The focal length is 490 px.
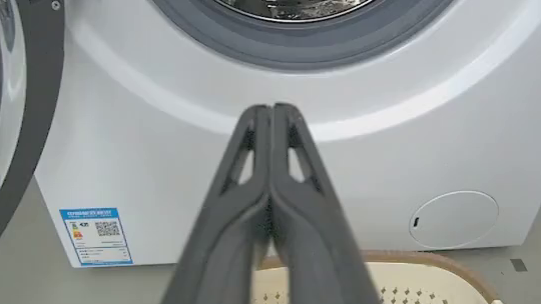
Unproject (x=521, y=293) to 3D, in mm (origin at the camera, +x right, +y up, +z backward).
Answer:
(324, -184, -649)

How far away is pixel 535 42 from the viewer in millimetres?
454

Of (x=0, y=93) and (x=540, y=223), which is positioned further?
(x=540, y=223)

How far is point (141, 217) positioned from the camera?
59.9 centimetres

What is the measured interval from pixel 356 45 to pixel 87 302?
475mm

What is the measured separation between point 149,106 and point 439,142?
1.020 feet

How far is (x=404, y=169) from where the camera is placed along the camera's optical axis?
560mm

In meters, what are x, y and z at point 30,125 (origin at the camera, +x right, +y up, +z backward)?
(-0.192, 0.021, -0.391)

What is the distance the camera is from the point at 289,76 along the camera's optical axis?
19.46 inches

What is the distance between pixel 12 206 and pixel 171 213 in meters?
0.214

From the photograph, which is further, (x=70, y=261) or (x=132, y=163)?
(x=70, y=261)

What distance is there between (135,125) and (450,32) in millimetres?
330

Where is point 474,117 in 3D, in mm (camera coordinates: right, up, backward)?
(215, 36, -513)

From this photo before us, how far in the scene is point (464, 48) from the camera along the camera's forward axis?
47.6 centimetres

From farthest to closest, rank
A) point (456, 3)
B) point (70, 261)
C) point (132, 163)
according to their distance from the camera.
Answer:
point (70, 261), point (132, 163), point (456, 3)

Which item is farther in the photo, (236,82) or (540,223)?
(540,223)

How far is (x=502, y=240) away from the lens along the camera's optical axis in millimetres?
657

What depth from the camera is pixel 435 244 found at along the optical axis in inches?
25.83

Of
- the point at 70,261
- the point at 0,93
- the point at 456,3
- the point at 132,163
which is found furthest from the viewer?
the point at 70,261

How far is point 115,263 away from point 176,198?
149 millimetres

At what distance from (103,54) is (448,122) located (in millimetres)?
358

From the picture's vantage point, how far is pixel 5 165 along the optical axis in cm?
29.5

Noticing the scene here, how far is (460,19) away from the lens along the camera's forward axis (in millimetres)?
457
